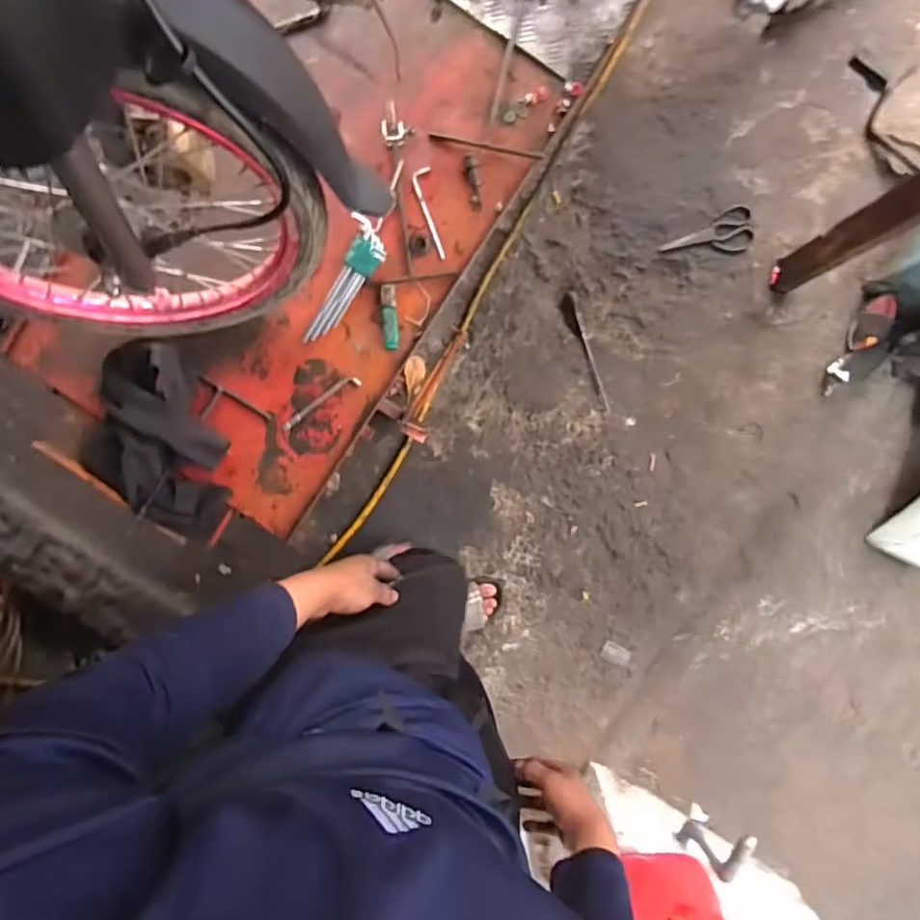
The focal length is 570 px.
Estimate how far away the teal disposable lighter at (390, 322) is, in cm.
97.3
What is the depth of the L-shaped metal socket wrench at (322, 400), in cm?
99.4
